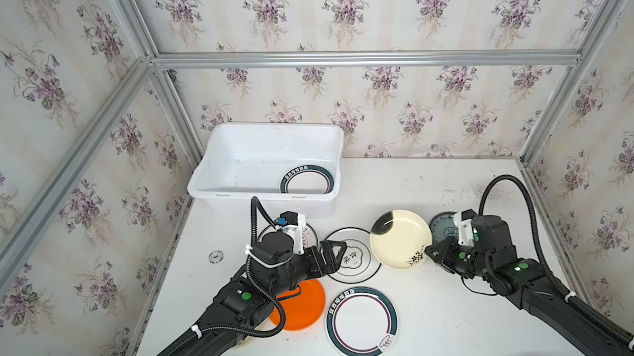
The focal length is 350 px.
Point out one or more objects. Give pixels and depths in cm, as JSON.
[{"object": "green rimmed white plate", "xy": [362, 323], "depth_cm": 85.5}, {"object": "aluminium frame top bar", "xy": [162, 61], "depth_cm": 95.3}]
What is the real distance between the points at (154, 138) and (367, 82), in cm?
65.7
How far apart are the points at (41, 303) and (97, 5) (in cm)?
64.3
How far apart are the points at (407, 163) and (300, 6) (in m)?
0.62
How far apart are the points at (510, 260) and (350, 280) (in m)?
0.42
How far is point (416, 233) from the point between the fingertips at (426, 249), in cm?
4.6
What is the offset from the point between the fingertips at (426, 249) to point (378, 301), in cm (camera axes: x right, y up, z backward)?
-11.2, -14.2, -5.0
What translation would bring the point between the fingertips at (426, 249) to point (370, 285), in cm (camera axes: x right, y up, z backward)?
-13.3, -11.1, -8.5
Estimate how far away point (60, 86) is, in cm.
68.6
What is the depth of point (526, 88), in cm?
109.7
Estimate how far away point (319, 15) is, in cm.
94.3
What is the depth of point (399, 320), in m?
0.85
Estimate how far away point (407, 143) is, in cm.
125.3
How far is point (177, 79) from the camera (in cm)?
108.8
